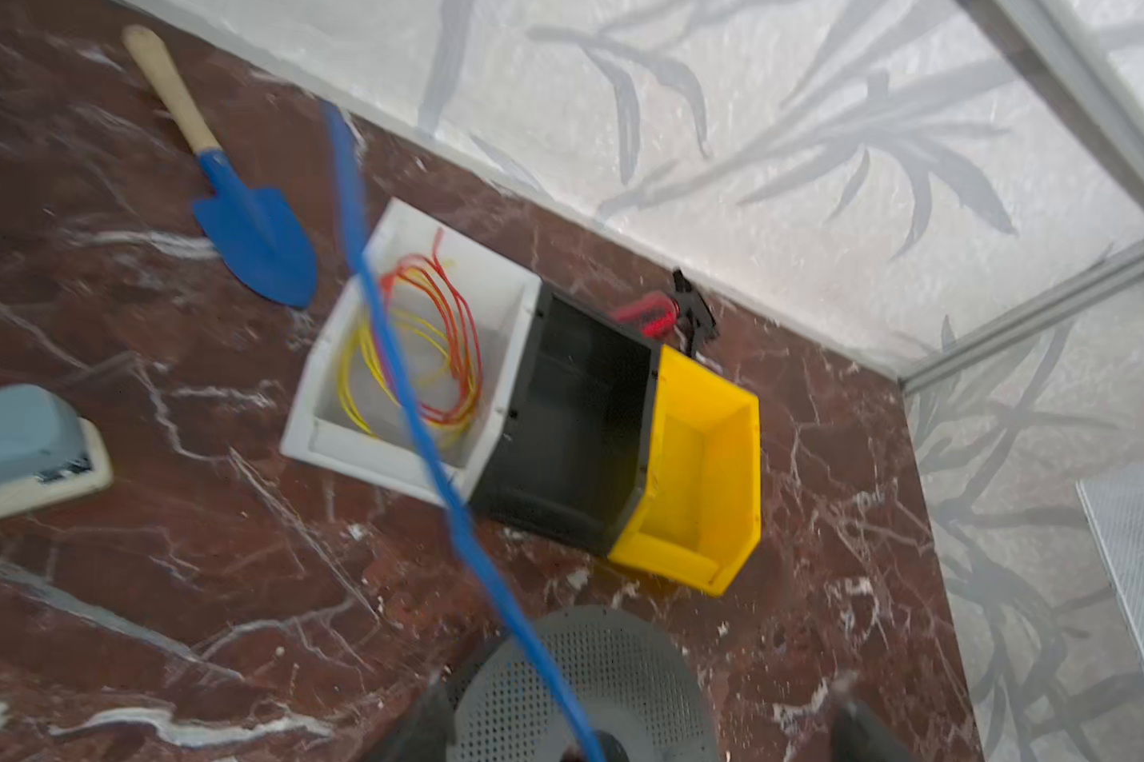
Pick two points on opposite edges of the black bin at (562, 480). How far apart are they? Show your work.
Physical span: about 18.3 cm
Edges: (543, 536), (615, 323)
Span in pixels = sqrt((615 - 543)^2 + (536 - 323)^2) = 225 px
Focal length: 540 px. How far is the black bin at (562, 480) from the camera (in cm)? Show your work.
Depth = focal length * physical span / span in pixels = 540 * 18.3 / 225 = 43.9 cm
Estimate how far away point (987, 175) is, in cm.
61.1
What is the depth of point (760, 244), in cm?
69.5
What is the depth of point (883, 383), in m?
0.854
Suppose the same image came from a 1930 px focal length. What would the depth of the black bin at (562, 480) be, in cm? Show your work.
Depth = focal length * physical span / span in pixels = 1930 * 18.3 / 225 = 157.0 cm
